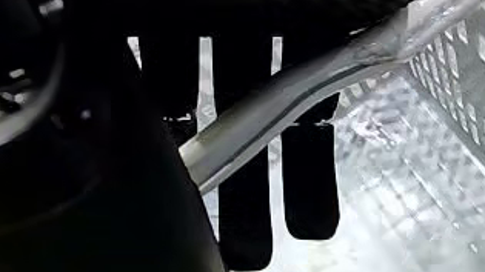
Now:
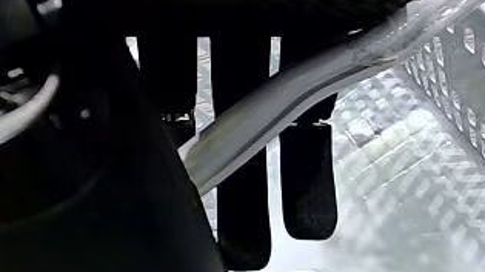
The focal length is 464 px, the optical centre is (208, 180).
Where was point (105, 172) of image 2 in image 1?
on the gripper
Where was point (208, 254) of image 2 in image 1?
on the gripper
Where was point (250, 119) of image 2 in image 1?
moved
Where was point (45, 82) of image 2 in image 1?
moved
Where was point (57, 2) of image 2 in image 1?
on the gripper
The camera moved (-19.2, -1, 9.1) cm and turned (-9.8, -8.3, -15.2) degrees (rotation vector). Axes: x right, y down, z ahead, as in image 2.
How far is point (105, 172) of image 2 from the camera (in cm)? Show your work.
In image 1: it moves with the camera, so can't triangulate
Depth ≈ 6.2 cm
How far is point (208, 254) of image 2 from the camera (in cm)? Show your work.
In image 1: it moves with the camera, so can't triangulate
Depth ≈ 8.4 cm
